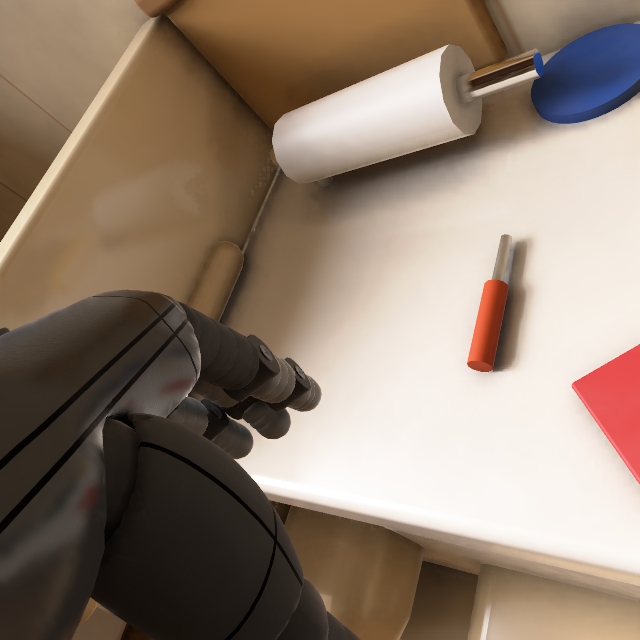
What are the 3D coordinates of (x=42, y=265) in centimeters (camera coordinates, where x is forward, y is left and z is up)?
(46.2, 22.6, 4.4)

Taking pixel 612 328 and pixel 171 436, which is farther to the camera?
pixel 612 328

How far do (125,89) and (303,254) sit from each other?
22.4 centimetres

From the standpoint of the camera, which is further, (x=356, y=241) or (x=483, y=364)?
(x=356, y=241)

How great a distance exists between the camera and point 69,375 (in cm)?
7.4

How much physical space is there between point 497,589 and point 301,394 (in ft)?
1.57

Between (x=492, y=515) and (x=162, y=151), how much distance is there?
44.0 centimetres

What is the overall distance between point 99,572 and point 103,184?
0.49m

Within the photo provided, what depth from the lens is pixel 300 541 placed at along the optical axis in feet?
1.86

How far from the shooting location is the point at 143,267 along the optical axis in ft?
1.74

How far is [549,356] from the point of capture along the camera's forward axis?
1.109 feet

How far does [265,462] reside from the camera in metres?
0.44

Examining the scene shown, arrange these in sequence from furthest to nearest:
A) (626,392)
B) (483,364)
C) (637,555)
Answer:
(483,364), (626,392), (637,555)

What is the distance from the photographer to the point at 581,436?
0.30 metres

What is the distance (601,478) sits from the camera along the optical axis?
0.939 feet

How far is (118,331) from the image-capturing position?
0.298ft

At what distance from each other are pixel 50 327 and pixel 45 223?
430mm

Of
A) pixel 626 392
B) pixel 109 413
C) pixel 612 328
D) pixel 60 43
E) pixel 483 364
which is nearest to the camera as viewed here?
pixel 109 413

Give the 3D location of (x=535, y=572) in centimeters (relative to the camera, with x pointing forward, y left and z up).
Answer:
(51.3, -19.5, -22.8)

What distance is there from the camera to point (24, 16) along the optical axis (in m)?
0.63

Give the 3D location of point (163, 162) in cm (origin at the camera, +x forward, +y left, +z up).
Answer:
(55.3, 15.3, 15.4)

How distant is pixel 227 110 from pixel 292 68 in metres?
0.09

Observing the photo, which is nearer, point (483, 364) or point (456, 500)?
point (456, 500)
